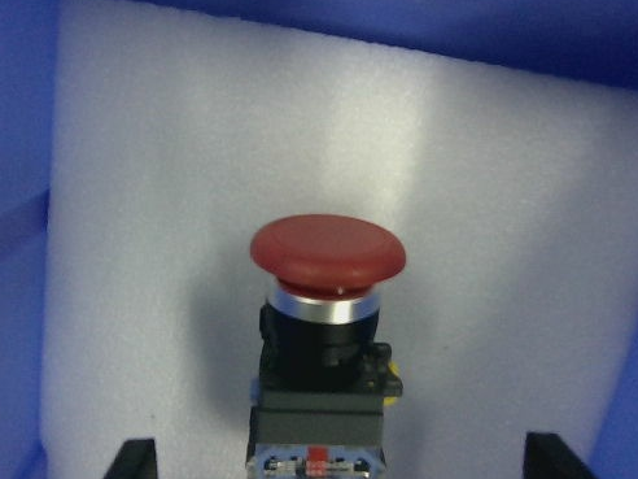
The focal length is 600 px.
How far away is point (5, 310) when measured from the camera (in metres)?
0.148

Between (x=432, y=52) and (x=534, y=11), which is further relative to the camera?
(x=432, y=52)

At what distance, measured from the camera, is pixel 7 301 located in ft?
0.485

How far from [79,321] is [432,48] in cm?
12.7

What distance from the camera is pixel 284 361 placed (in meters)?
0.155

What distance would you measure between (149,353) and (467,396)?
0.326 ft

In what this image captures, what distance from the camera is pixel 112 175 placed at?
0.544 ft

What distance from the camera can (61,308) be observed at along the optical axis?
0.175 metres

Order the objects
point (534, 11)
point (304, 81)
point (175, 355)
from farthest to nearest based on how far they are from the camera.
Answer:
point (175, 355)
point (304, 81)
point (534, 11)

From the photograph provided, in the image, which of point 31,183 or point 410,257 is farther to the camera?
point 410,257

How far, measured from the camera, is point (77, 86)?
15.8cm

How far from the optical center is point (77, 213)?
0.168 metres

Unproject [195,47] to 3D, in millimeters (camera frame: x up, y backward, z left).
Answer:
(51, -158, 33)

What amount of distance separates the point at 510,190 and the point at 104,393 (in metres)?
0.136

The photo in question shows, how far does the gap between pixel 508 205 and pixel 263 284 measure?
7.4 cm

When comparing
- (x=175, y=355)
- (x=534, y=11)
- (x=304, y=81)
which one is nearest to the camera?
(x=534, y=11)

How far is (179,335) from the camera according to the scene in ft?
0.594

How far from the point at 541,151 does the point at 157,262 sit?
4.47 inches

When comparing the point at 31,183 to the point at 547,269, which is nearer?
the point at 31,183

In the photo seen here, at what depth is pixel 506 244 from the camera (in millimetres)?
178

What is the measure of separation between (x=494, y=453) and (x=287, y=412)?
81 mm

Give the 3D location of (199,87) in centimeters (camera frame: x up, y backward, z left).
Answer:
(4.1, -16.1, 3.2)

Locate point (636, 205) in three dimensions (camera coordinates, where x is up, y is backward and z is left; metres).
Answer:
(0.010, -0.176, -0.090)
